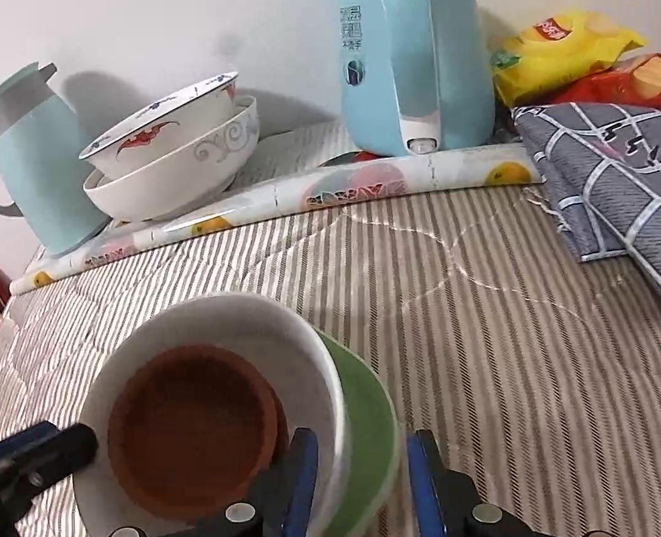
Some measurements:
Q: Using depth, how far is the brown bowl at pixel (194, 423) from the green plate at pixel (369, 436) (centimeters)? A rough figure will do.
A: Approximately 7 centimeters.
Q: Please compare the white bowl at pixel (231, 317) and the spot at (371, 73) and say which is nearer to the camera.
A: The white bowl at pixel (231, 317).
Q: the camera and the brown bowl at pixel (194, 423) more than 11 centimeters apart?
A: Yes
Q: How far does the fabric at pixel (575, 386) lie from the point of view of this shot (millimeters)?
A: It's about 165 millimeters away.
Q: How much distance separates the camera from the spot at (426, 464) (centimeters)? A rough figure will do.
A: Approximately 9 centimeters.
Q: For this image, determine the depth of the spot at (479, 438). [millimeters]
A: The camera is 161 millimeters from the spot at (479, 438).
